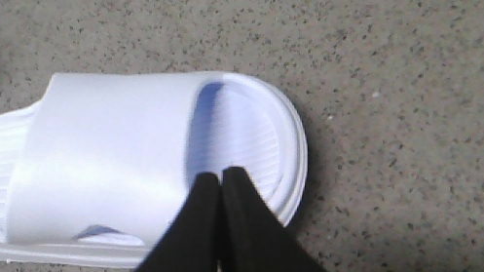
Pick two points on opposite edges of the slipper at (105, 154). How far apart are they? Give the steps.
Physical span ≈ 9.2 cm
Edges: (105, 75), (107, 266)
Apparent span = √((107 - 105)² + (266 - 75)²) = 191 px
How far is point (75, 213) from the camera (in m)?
0.203
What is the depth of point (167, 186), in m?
0.197
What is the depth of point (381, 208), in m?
0.200
